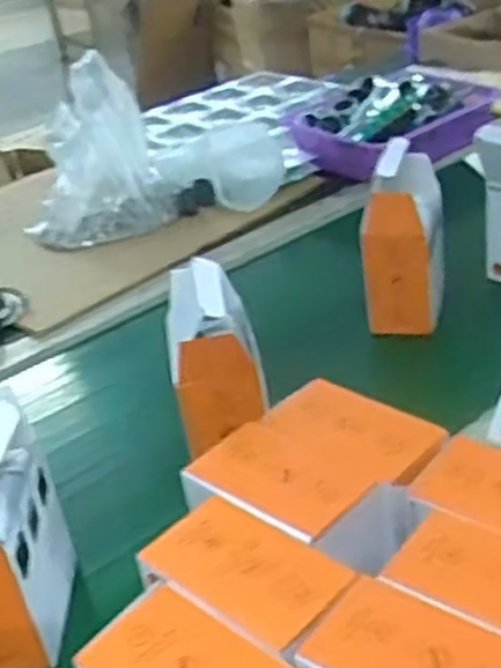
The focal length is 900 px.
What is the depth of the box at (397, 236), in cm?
88.3
